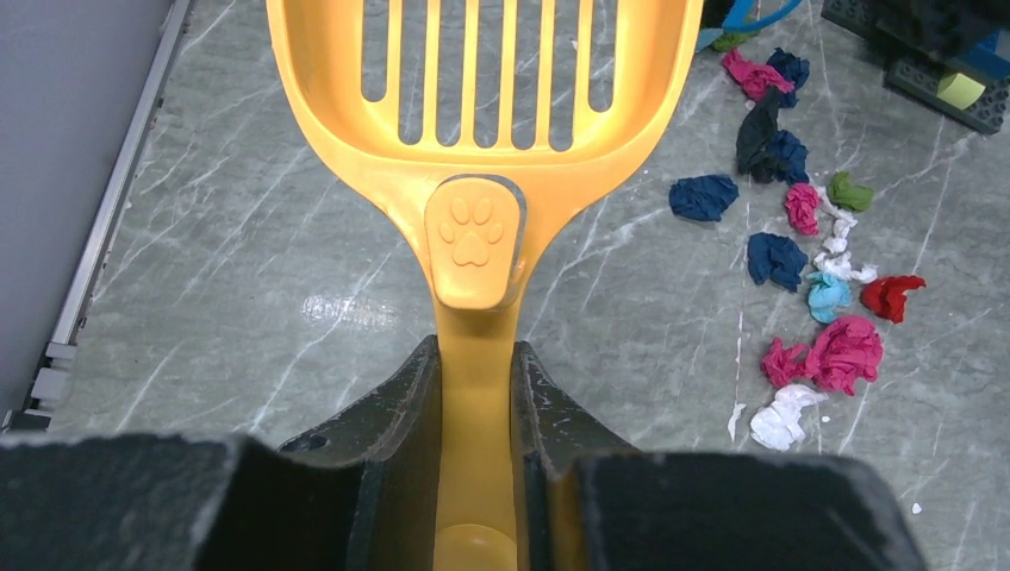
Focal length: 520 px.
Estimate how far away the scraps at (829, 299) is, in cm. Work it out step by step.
True size ≈ 4.4 cm
Edges: (829, 273), (829, 322)
Apparent size = 322 − 273 = 49 px
Distance from the camera = focal length × true size ÷ apparent size = 520 × 4.4 ÷ 49 = 46.7 cm
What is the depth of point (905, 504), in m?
0.433
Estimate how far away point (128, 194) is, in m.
0.389
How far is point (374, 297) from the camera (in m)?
0.401
